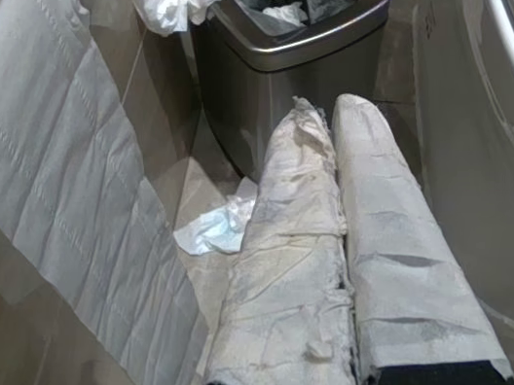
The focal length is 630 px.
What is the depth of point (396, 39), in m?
1.005
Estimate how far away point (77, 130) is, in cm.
25.8
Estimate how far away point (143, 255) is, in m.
0.359
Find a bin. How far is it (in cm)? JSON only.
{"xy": [270, 59], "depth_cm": 60.4}
